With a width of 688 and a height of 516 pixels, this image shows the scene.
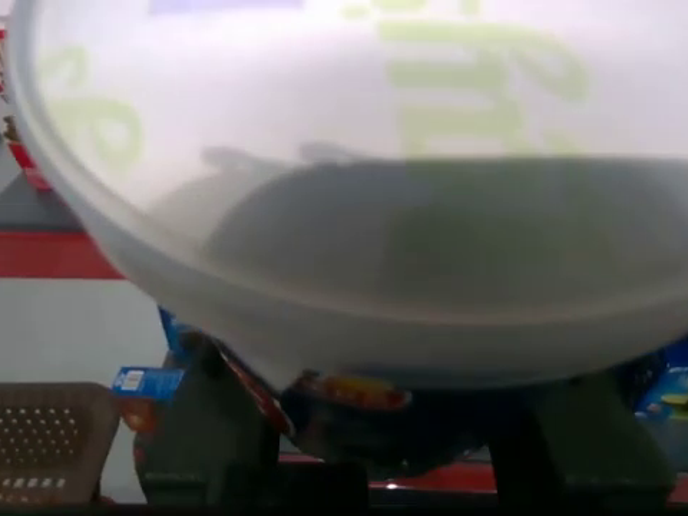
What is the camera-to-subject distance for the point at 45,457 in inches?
13.47

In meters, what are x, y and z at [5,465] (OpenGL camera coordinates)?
(-0.254, -0.155, -0.346)

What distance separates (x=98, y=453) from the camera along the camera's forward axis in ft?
0.98

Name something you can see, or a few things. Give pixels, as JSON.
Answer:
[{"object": "pale round tub", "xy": [379, 171]}]

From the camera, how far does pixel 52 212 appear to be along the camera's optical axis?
0.40 metres

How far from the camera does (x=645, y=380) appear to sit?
0.65 metres

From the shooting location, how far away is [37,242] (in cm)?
38.4

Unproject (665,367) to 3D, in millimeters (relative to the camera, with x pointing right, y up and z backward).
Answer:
(416, -142, -620)

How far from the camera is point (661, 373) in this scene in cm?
62.8

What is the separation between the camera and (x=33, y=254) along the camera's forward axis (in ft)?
1.27

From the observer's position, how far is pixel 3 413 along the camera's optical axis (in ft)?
1.04
